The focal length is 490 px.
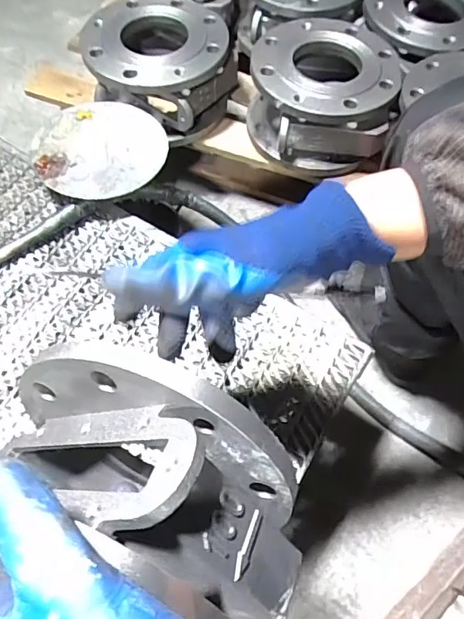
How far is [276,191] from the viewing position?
0.876m

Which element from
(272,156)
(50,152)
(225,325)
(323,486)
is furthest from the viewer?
(272,156)

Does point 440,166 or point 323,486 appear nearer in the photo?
point 440,166

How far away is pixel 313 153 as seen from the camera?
729mm

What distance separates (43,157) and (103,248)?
0.435 feet

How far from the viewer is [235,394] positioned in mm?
511

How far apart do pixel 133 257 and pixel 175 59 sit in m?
0.300

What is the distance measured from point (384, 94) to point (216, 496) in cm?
60.8

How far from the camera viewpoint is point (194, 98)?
0.701m

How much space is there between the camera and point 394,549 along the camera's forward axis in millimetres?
631

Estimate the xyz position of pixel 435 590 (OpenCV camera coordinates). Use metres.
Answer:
(0.240, 0.331, 0.585)

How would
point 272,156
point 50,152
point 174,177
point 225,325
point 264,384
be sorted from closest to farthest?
1. point 225,325
2. point 264,384
3. point 50,152
4. point 272,156
5. point 174,177

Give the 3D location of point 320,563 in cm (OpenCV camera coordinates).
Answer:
(11.1, 31.8, 62.0)

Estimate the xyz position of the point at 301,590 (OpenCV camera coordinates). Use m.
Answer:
(0.085, 0.342, 0.605)

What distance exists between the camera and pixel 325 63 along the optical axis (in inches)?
30.13

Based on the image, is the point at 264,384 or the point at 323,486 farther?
the point at 323,486

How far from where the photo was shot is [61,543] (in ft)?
0.652

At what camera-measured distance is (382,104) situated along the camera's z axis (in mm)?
665

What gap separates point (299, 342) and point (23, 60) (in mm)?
901

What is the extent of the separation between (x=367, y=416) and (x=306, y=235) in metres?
0.492

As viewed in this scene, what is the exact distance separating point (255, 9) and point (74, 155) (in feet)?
1.366

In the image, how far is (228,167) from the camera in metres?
0.877

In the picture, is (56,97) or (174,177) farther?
(174,177)
